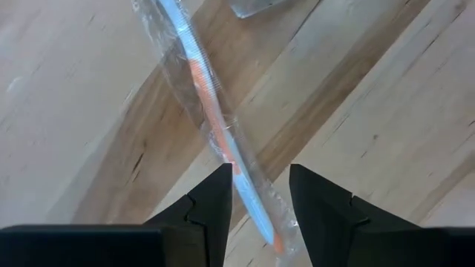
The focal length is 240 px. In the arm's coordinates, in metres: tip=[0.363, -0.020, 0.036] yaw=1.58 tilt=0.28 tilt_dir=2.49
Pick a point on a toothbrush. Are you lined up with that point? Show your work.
Toothbrush: pixel (206, 85)
Where the gripper would land: (248, 162)
Offset right in the picture ≈ -0.023 m
Offset up in the picture ≈ 0.043 m
Picture right, in the arm's axes = (cos(yaw), sin(yaw)) = (cos(1.58), sin(1.58)) = (-0.009, 1.000)
Picture up, in the arm's axes = (-sin(yaw), cos(yaw)) = (-1.000, -0.009)
Move = offset right × picture right + offset up × picture up = -0.023 × (-0.009, 1.000) + 0.043 × (-1.000, -0.009) = (-0.043, -0.023) m
New position = tip + move = (0.363, -0.020) + (-0.043, -0.023) = (0.320, -0.043) m
Length of the move = √((-0.043)² + (-0.023)²) = 0.049 m
Lined up (within 0.02 m)? 0.049 ≥ 0.02, so no
